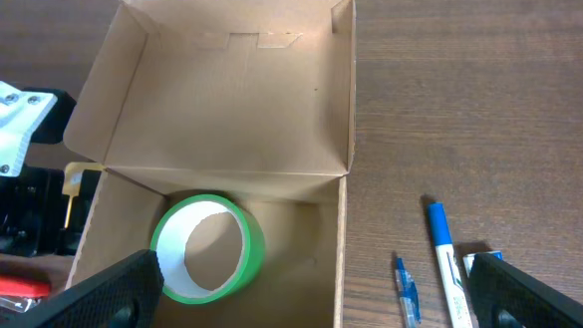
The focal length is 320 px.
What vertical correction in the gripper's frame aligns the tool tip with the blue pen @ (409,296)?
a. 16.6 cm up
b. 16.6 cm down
b.

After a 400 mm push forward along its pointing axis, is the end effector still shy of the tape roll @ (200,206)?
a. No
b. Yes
a.

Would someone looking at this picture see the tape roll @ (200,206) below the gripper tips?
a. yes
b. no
b.

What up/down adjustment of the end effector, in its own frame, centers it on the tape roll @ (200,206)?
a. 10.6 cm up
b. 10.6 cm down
b.

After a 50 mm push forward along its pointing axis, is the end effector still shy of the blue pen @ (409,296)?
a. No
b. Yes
b.

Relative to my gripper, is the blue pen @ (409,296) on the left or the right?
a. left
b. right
b.

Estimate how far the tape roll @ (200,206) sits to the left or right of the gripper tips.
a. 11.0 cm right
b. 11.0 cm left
b.

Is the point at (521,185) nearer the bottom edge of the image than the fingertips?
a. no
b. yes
a.

